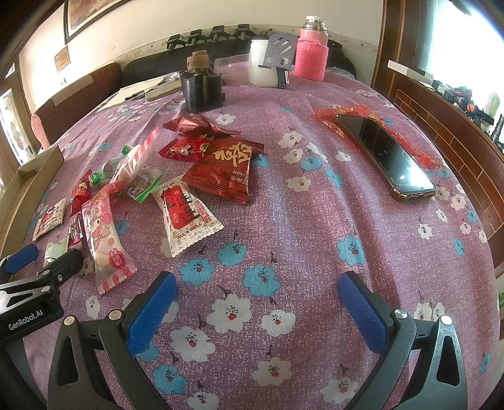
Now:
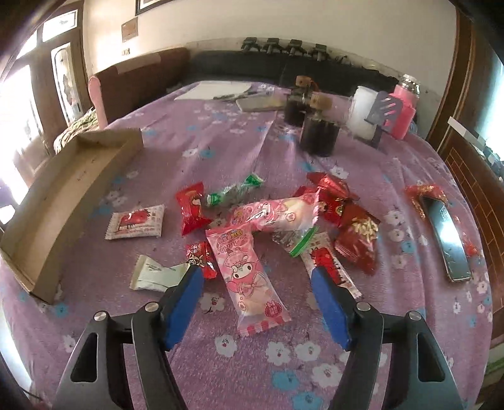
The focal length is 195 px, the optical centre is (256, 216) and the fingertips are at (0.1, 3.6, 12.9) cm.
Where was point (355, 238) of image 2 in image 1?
[213, 166]
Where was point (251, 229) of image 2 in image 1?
[109, 189]
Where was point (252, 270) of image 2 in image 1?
[99, 223]
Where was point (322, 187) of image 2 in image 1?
[180, 130]
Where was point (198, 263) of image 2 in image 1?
[73, 232]
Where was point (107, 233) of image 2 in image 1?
[33, 236]
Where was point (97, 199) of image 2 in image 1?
[30, 214]
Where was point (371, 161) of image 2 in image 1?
[269, 100]
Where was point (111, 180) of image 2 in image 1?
[41, 196]
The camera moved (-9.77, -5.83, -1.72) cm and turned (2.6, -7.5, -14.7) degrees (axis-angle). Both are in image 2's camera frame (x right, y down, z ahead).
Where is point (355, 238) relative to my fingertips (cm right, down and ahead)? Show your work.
Match in image 1: (213, 166)
Lens distortion: too large to triangulate
Depth: about 16.7 cm
Right of the camera: about 9.4 cm
Down from the camera: about 2.1 cm
From the fingertips = (right, down, depth) - fingertips = (9.4, 2.1, 16.7) - (0.1, 3.6, 12.9) = (9.3, -1.5, 3.8) cm
Is that point where the fingertips would close? no
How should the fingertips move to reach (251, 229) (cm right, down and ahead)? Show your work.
Match in image 1: (109, 189)
Lens distortion: too large to triangulate
Depth: about 16.7 cm
Right of the camera = (x - centre x) * depth / focal length = (251 - 256) * 16.7 / 195 = -0.4 cm
Down from the camera = (y - centre y) * depth / focal length = (229 - 216) * 16.7 / 195 = 1.1 cm
From the fingertips = (right, down, depth) - fingertips = (-0.4, 1.1, 16.7) - (0.1, 3.6, 12.9) = (-0.5, -2.5, 3.8) cm
Is that point where the fingertips would close? no
